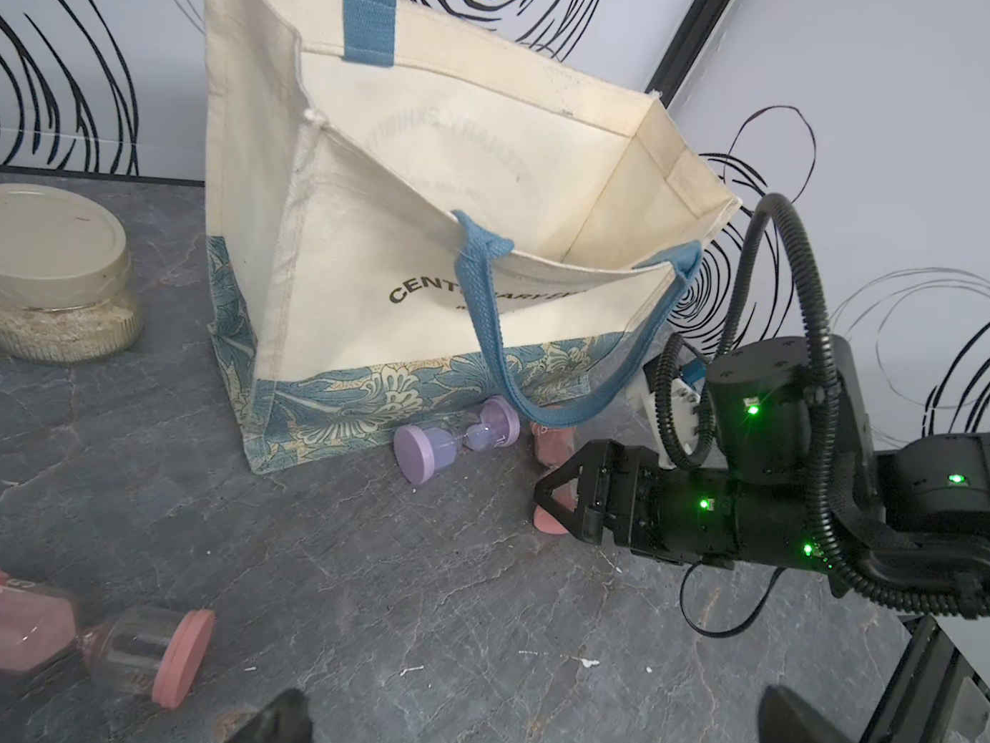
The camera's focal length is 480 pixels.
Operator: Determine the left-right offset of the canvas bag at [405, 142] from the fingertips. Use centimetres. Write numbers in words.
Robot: Left nine centimetres.
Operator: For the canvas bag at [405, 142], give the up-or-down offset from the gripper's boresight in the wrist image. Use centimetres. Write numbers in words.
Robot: Up eleven centimetres.
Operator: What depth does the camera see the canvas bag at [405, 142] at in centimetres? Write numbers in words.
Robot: Thirty-five centimetres.
